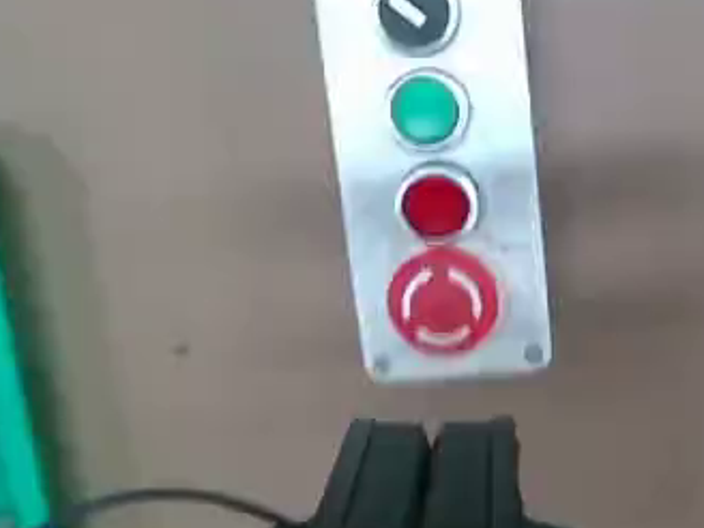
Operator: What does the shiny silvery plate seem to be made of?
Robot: Metal
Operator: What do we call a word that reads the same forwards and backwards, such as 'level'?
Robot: A palindrome
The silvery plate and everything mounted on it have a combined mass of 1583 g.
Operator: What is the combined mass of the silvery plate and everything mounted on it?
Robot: The combined mass is 1583 g.
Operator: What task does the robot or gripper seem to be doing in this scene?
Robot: Probably operating buttons on a control panel
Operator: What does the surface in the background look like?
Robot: A plain brownish surface
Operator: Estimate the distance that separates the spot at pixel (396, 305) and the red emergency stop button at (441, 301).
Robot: approx 1.6cm
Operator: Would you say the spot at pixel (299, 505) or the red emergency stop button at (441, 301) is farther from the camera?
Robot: That's the spot at pixel (299, 505).
